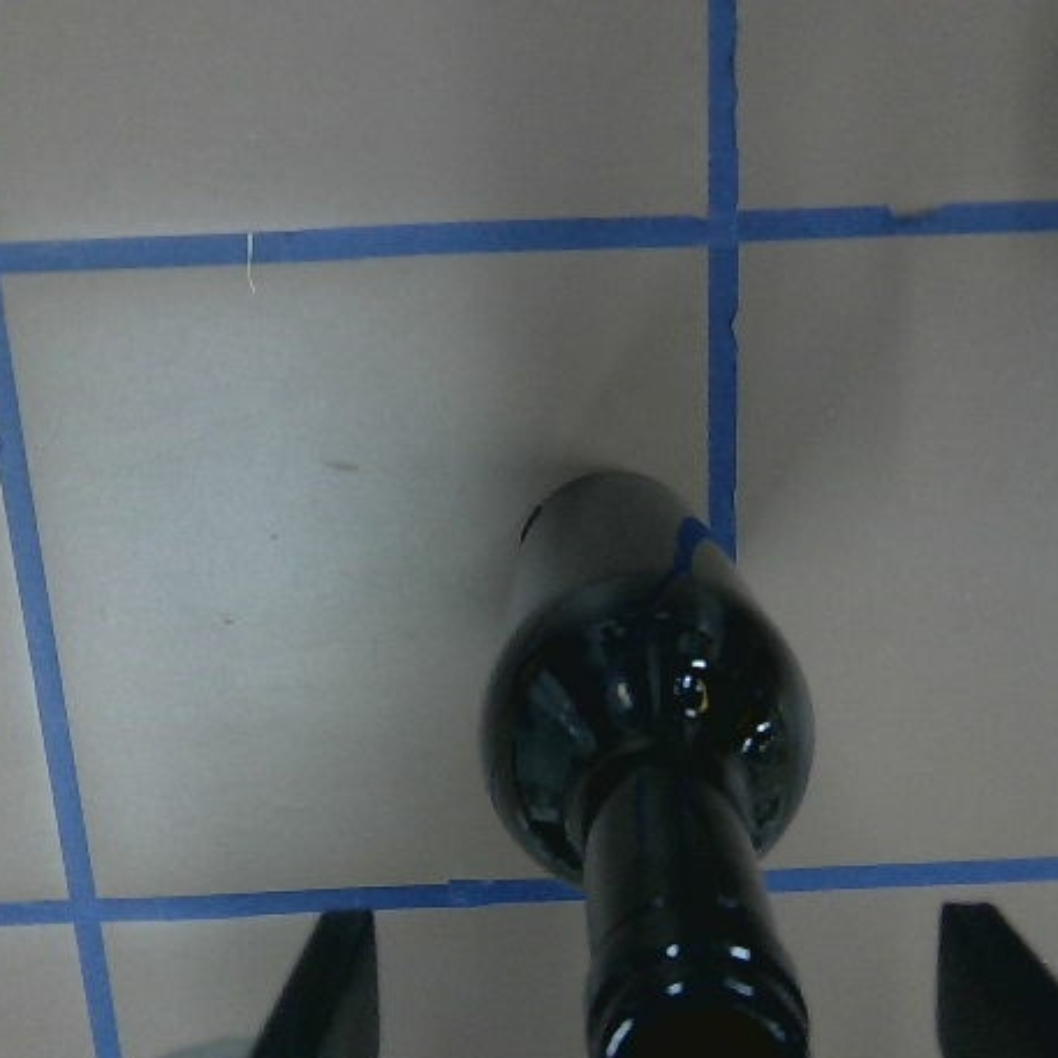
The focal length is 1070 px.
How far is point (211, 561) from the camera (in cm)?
37.1
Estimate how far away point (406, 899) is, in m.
0.405
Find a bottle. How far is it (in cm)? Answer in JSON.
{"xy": [647, 728], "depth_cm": 20.1}
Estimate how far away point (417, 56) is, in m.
0.331
